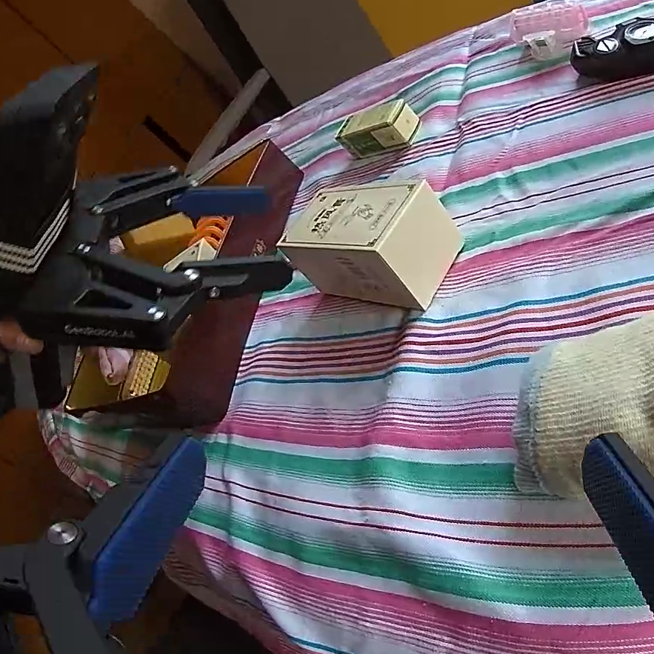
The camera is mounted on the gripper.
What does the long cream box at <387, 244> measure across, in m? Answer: I'd estimate 0.067 m.
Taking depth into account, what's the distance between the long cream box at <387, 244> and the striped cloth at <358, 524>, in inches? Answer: Somewhere around 5.2 in.
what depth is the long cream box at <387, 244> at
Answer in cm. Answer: 22.0 cm from the camera.
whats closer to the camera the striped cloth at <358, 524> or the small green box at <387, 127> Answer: The striped cloth, it seems.
